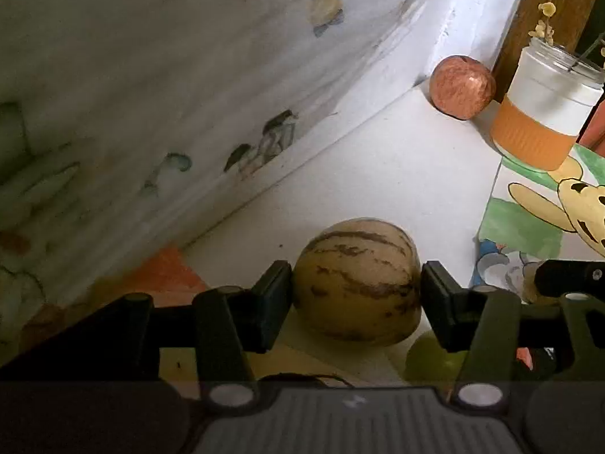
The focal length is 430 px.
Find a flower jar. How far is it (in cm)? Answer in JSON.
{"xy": [547, 110], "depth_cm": 34.0}
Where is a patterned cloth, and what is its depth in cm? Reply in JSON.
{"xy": [150, 12], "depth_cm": 7.2}
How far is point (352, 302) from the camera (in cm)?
12.9
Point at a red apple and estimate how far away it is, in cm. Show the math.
Location: (462, 86)
Edge pixels: (431, 74), (491, 100)
Size in pixels = sqrt((491 - 431)^2 + (100 - 74)^2) = 65 px
Real size ≈ 6.5 cm
Distance from the camera = focal length * real size / size in pixels = 430 * 6.5 / 65 = 43.0 cm
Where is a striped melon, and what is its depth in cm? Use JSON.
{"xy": [356, 296], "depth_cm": 12.9}
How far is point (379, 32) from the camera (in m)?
0.193
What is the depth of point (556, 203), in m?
0.331
